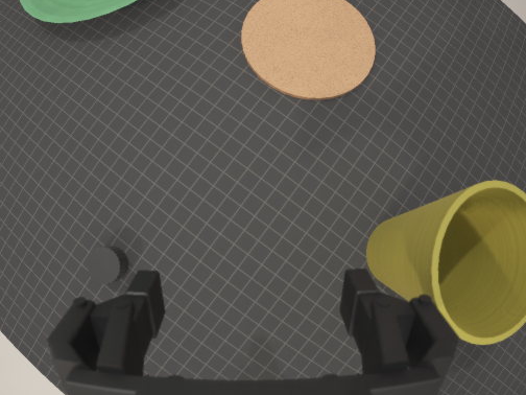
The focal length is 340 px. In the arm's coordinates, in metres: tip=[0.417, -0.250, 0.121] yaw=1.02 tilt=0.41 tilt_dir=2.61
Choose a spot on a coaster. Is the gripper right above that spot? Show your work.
Coaster: pixel (308, 43)
Spot straight below the gripper: (253, 267)
Error right in the image: about 0.043 m
Error up in the image: about 0.165 m
Image right, in the arm's axes = (cos(yaw), sin(yaw)) = (cos(1.02), sin(1.02)) = (0.523, 0.852)
Image up, in the arm's axes = (-sin(yaw), cos(yaw)) = (-0.852, 0.523)
Move = error right * image right + error up * image up = 0.043 * (0.523, 0.852) + 0.165 * (-0.852, 0.523) = (-0.118, 0.123) m
New position = tip + move = (0.417, -0.250) + (-0.118, 0.123) = (0.299, -0.127) m
Length of the move = sqrt((-0.118)^2 + 0.123^2) = 0.170 m
Lined up (within 0.02 m)? 0.170 >= 0.02, so no
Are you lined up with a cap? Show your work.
Cap: pixel (108, 264)
Spot straight below the gripper: (253, 267)
Error right in the image: about -0.097 m
Error up in the image: about 0.001 m
Image right, in the arm's axes = (cos(yaw), sin(yaw)) = (cos(1.02), sin(1.02)) = (0.523, 0.852)
Image up, in the arm's axes = (-sin(yaw), cos(yaw)) = (-0.852, 0.523)
Move = error right * image right + error up * image up = -0.097 * (0.523, 0.852) + 0.001 * (-0.852, 0.523) = (-0.052, -0.082) m
New position = tip + move = (0.417, -0.250) + (-0.052, -0.082) = (0.365, -0.332) m
Length of the move = sqrt((-0.052)^2 + (-0.082)^2) = 0.097 m
Lined up (within 0.02 m)? 0.097 >= 0.02, so no
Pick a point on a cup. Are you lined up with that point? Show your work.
Cup: pixel (472, 260)
Spot straight below the gripper: (253, 267)
Error right in the image: about 0.130 m
Error up in the image: about 0.005 m
Image right, in the arm's axes = (cos(yaw), sin(yaw)) = (cos(1.02), sin(1.02)) = (0.523, 0.852)
Image up, in the arm's axes = (-sin(yaw), cos(yaw)) = (-0.852, 0.523)
Move = error right * image right + error up * image up = 0.130 * (0.523, 0.852) + 0.005 * (-0.852, 0.523) = (0.064, 0.113) m
New position = tip + move = (0.417, -0.250) + (0.064, 0.113) = (0.481, -0.137) m
Length of the move = sqrt(0.064^2 + 0.113^2) = 0.130 m
Lined up (within 0.02 m)? 0.130 >= 0.02, so no
